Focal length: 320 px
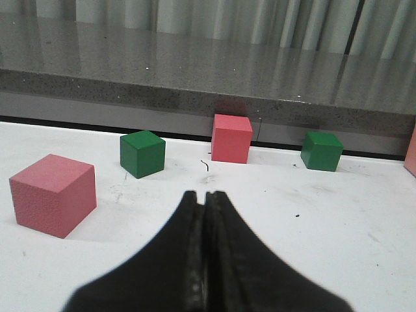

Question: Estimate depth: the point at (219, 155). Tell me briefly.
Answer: Roughly 52.3 cm from the viewpoint.

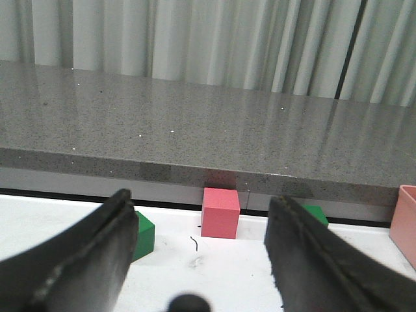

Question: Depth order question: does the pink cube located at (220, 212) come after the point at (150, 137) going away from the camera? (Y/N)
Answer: N

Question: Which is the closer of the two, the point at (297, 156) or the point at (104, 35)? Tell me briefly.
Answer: The point at (297, 156), it seems.

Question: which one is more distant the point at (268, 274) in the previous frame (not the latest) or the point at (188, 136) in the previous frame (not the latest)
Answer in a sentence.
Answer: It's the point at (188, 136) in the previous frame (not the latest).

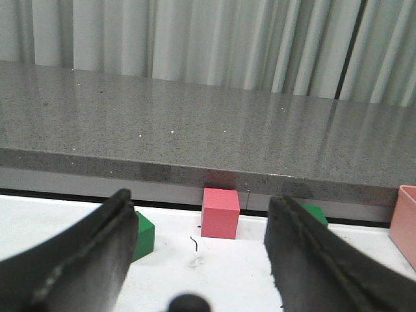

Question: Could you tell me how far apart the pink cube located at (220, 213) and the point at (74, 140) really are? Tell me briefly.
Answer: 31.4 cm or so.

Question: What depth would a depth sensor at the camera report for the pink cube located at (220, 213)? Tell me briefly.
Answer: Roughly 52.2 cm from the viewpoint.

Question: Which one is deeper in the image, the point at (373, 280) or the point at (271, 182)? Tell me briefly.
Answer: The point at (271, 182).

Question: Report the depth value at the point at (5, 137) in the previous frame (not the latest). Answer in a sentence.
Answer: It's roughly 58.8 cm from the lens.

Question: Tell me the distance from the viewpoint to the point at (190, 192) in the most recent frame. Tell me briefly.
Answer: Somewhere near 59.7 cm.

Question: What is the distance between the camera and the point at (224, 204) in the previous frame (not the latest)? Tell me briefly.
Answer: Somewhere near 53.3 cm.

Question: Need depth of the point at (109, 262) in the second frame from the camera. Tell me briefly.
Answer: Estimated at 9.0 cm.

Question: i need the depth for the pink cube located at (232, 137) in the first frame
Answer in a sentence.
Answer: It's about 50.8 cm away.

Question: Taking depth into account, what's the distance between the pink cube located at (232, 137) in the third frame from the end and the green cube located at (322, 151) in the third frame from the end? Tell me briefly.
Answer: Just about 15.0 cm.

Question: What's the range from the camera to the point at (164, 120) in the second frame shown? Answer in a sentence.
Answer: That's 76.3 cm.

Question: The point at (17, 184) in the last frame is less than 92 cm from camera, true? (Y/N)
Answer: Y

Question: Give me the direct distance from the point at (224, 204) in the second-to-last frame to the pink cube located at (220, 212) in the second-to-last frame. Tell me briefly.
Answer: Roughly 1.8 cm in a straight line.

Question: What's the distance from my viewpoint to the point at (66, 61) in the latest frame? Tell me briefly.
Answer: Looks like 115.8 cm.

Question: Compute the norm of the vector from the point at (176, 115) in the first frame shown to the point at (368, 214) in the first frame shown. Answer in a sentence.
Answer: The distance is about 34.1 cm.

